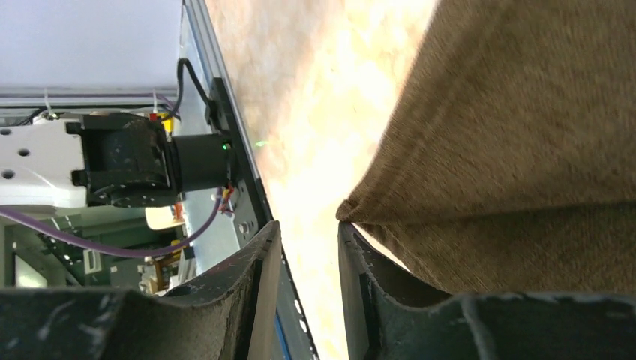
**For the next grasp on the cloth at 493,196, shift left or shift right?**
right

